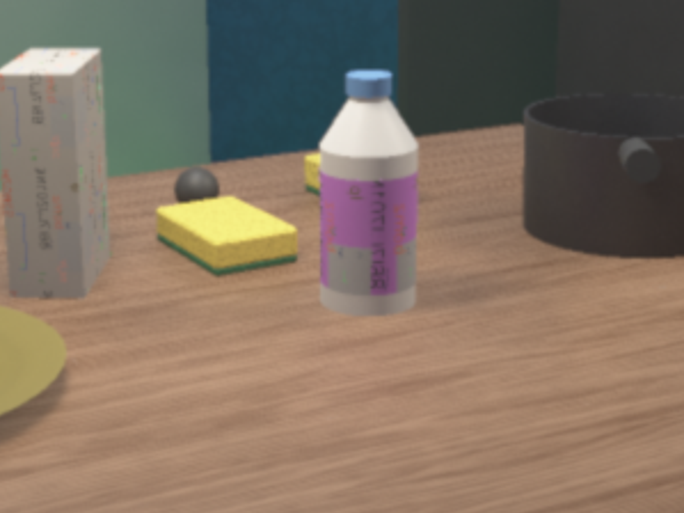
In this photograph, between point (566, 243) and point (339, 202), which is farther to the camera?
point (566, 243)

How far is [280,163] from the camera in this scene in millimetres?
1367

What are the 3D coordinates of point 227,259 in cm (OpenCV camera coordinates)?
(-8.6, 0.3, 103.5)

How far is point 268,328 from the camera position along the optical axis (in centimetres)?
93.3

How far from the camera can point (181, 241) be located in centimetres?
107.8

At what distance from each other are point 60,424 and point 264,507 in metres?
0.15

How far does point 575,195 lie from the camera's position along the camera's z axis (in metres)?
1.08

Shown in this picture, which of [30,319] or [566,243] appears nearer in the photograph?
[30,319]

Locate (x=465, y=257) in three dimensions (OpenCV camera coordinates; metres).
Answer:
(0.095, 0.001, 1.083)

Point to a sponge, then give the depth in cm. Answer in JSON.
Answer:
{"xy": [227, 237], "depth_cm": 103.9}

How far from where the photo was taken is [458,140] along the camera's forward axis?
1.46 meters

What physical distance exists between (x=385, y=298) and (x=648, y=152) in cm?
19.9

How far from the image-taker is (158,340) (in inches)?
35.88

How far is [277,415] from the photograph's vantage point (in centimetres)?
80.0

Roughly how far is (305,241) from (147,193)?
0.688ft

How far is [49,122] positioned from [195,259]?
0.573ft

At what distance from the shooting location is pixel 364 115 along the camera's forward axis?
3.051 feet
